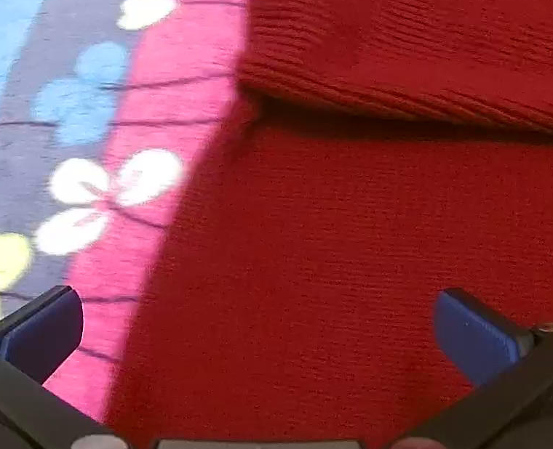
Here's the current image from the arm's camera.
[request] How do the surface at (x=0, y=181) and the surface at (x=227, y=208) compare, which is closer to the camera?
[reply] the surface at (x=227, y=208)
[request] Is the surface at (x=26, y=102) less than 100 mm from the camera? Answer yes or no.
[reply] no
[request] Which of the surface at (x=396, y=289) and the surface at (x=12, y=259) is at the greater distance from the camera?
[reply] the surface at (x=12, y=259)
[request] Guess how far the surface at (x=364, y=311) is from the lens.
[reply] about 222 mm
